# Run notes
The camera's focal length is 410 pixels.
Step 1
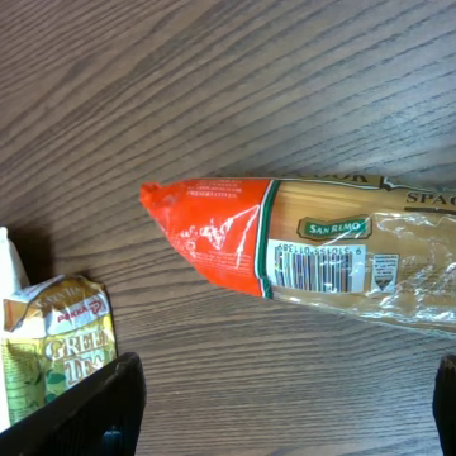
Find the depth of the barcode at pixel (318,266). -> Somewhere near 181 millimetres.
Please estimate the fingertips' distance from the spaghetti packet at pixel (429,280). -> Estimated at 100 millimetres.
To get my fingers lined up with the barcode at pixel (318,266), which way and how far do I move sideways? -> Roughly 13 millimetres right.
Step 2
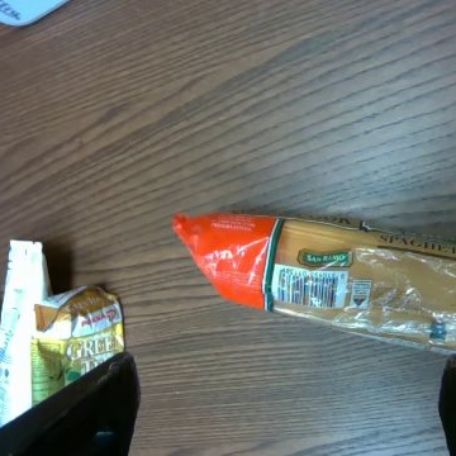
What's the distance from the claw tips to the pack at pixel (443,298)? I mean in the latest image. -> roughly 160 millimetres
